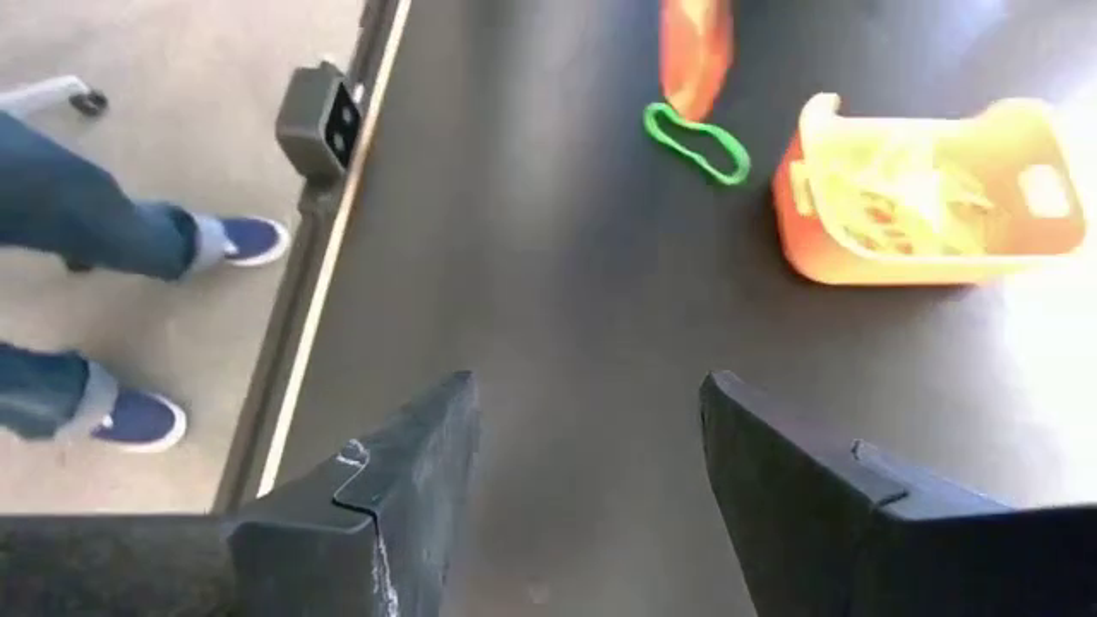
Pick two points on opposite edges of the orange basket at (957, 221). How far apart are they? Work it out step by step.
Real size ≈ 16.1 cm
Edges: (775, 189), (1075, 189)
Size in the image = 1075 − 775 = 300 px
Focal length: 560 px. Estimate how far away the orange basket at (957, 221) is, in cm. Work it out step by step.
Distance = focal length × real size ÷ size in the image = 560 × 16.1 ÷ 300 = 30.1 cm
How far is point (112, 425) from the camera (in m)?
1.01
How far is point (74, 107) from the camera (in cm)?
128.7
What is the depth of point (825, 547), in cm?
6.6
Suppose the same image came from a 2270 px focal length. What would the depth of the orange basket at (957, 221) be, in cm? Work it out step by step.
Distance = focal length × real size ÷ size in the image = 2270 × 16.1 ÷ 300 = 121.8 cm
